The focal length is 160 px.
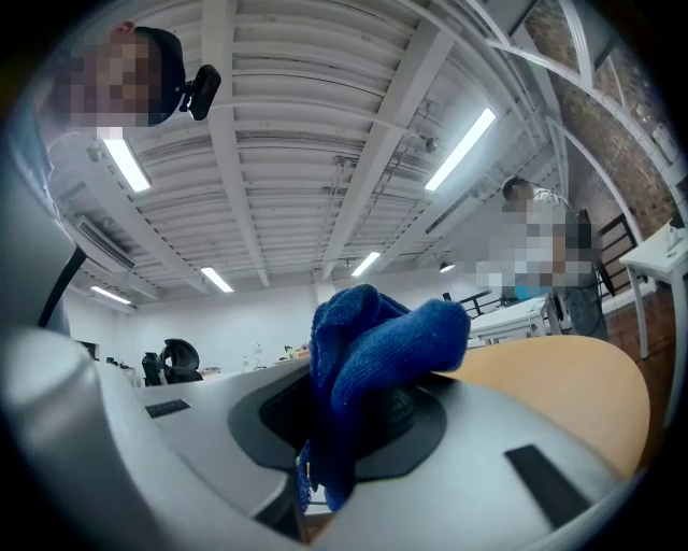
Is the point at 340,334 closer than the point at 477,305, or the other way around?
the point at 340,334

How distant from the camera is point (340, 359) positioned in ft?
0.259

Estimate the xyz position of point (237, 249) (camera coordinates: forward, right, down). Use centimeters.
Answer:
(279.0, -204.0, -48.3)

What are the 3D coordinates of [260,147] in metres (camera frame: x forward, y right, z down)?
(1.329, -0.854, -1.313)

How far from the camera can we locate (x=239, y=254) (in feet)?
9.705

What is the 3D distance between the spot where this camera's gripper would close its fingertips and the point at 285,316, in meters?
4.001

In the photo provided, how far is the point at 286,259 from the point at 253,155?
2440 millimetres

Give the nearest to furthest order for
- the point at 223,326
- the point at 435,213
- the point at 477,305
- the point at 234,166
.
1. the point at 234,166
2. the point at 477,305
3. the point at 435,213
4. the point at 223,326

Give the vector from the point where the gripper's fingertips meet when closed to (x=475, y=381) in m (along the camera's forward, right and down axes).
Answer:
(0.323, 0.493, 0.340)

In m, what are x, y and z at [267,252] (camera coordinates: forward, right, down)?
(3.127, -1.549, -0.446)

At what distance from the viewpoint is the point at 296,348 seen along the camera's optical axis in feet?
11.595

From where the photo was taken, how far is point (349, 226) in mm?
2577

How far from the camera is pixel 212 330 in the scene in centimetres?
307.6

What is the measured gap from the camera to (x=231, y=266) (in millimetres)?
3255

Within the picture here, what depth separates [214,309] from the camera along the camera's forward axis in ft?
10.710

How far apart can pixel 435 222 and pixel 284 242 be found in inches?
126.78

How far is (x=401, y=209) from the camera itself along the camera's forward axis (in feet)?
9.490

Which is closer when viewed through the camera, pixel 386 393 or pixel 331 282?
pixel 386 393

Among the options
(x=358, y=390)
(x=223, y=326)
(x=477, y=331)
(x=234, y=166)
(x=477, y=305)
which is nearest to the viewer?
(x=358, y=390)

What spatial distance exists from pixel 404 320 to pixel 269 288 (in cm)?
424.8

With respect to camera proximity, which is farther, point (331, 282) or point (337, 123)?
point (331, 282)

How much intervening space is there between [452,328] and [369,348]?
0.040m

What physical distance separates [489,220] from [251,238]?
5.082m

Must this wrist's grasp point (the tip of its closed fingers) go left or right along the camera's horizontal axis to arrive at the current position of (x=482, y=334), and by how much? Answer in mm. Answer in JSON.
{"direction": "right", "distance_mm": 1136}

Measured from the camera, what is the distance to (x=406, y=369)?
66 millimetres

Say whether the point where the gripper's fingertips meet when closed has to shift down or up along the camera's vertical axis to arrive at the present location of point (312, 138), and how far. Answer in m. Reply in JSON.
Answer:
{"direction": "up", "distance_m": 1.485}

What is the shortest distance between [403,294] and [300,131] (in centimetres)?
450.1
